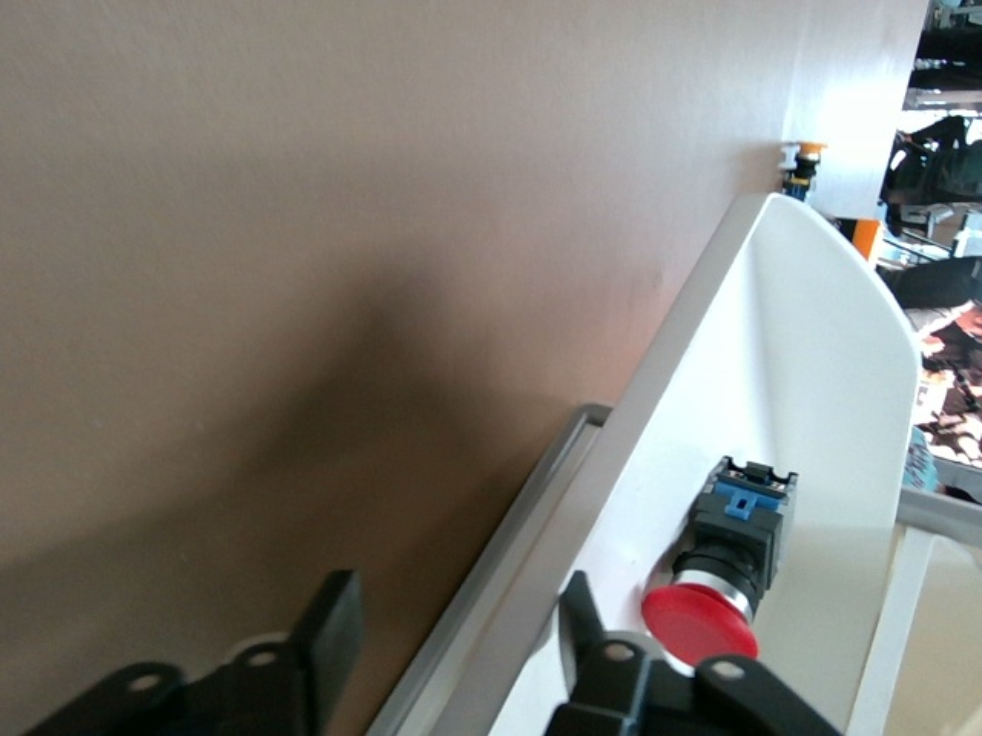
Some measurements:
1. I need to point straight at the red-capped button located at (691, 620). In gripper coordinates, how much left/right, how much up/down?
right: 2.9 inches, down: 0.8 inches
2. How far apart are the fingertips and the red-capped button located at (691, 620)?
3.3 inches
